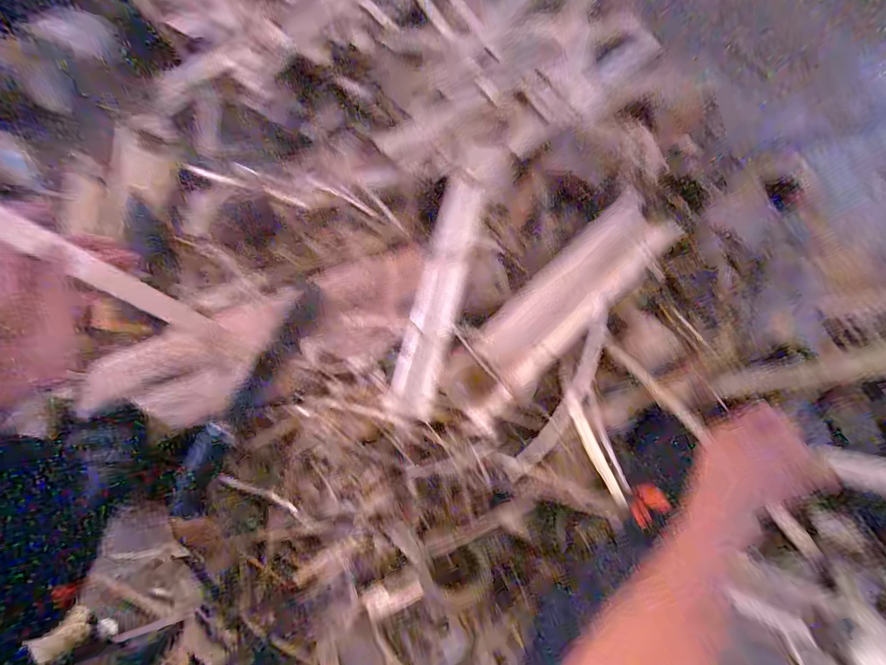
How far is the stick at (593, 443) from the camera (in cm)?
48.7
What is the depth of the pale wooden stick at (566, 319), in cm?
52.9
